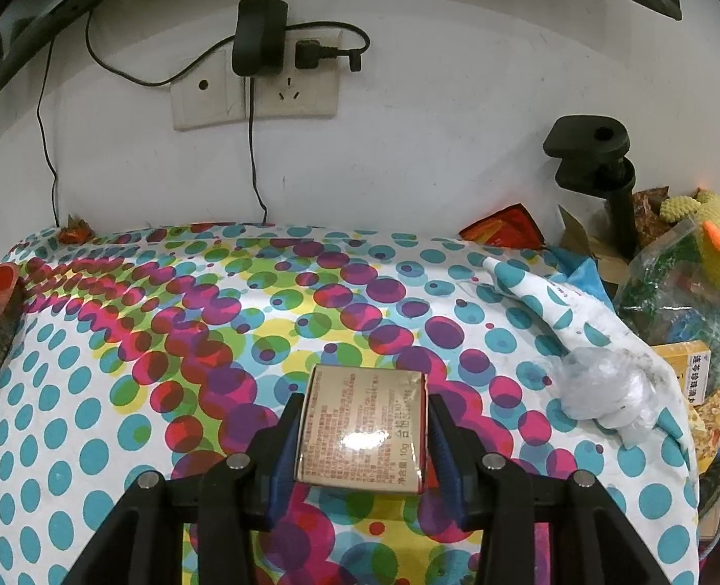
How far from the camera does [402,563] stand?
0.305 ft

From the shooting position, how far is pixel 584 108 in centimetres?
21.2

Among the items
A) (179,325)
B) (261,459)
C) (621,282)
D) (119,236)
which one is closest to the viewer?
(261,459)

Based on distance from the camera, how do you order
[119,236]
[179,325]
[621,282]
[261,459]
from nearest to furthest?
[261,459] → [179,325] → [621,282] → [119,236]

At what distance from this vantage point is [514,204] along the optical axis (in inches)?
11.38

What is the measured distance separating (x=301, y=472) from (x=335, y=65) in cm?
28.5

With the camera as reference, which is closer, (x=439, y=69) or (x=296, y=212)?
(x=439, y=69)

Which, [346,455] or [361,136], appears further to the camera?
[361,136]

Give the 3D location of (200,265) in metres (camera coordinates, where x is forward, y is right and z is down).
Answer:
(0.259, -0.145, -0.026)

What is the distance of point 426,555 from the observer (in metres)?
0.10

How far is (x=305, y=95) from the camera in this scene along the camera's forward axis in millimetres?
236

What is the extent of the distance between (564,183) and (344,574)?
32.5 cm

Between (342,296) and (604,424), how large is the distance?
200 millimetres

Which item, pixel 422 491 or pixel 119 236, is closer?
pixel 422 491

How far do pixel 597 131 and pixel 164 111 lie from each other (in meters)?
0.40

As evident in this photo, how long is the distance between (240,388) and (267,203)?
20.9 centimetres

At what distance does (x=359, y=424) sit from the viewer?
0.10 m

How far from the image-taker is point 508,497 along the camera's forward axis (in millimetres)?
55

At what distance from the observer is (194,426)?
0.460 feet

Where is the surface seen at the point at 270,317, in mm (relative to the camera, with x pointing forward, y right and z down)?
(210, -62, 17)

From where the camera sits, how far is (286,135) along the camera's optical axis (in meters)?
0.27

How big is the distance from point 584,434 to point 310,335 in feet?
0.61

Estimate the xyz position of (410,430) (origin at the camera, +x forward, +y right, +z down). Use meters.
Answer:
(0.093, 0.016, 0.044)
